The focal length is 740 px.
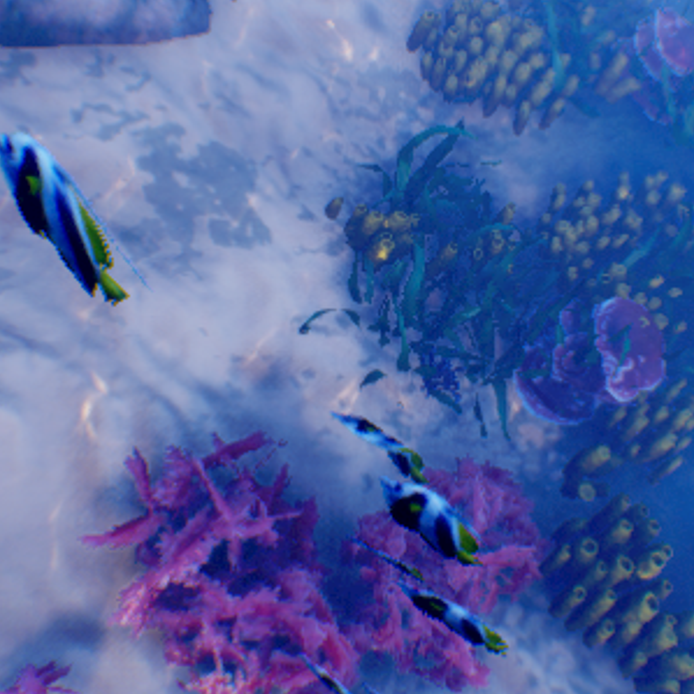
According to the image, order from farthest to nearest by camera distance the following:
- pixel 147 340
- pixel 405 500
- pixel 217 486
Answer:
pixel 147 340
pixel 217 486
pixel 405 500

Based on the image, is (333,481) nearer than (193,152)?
Yes

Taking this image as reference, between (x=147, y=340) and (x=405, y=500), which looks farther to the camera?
(x=147, y=340)

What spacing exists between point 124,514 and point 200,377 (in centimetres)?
114

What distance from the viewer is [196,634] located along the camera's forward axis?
525 centimetres

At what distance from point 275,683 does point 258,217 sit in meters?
3.73

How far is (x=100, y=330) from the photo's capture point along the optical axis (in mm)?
5780

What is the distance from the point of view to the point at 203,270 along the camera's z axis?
630 cm

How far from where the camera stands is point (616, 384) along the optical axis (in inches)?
260

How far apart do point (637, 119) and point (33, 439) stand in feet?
23.9

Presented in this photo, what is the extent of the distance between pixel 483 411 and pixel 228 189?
10.3ft

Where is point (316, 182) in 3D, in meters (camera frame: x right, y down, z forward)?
(-0.27, -1.65, 7.26)

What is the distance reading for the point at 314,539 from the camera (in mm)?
5460

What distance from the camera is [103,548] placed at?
5.24m

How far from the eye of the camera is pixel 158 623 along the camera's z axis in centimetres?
508

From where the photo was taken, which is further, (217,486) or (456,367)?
(456,367)

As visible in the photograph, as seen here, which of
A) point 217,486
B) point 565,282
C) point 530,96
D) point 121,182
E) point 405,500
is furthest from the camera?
point 530,96

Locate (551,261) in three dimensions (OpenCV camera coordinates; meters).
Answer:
(2.10, -0.89, 7.36)

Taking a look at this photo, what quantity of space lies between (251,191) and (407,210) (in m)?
1.50

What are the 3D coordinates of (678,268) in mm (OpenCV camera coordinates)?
(3206, -770, 6819)

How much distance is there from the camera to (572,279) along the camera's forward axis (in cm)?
725

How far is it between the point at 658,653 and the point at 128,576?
4.01 metres

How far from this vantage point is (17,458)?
5262mm
